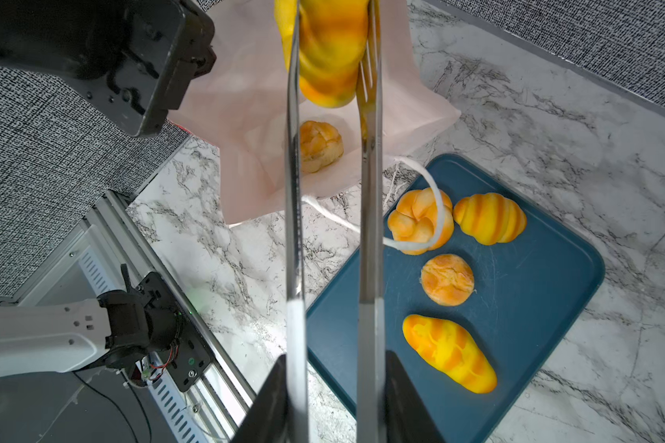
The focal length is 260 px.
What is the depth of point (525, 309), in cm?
36.2
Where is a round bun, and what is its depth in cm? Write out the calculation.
Location: (447, 279)
Edge pixels: (425, 291), (470, 269)
Span in pixels = √((470 − 425)² + (291 − 269)²) = 50 px
Physical span ≈ 6.6 cm
Depth = focal length × physical span / span in pixels = 260 × 6.6 / 50 = 34.3 cm
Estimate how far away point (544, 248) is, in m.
0.375
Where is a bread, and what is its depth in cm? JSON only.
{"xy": [321, 146], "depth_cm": 35.9}
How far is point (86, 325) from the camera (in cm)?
30.4
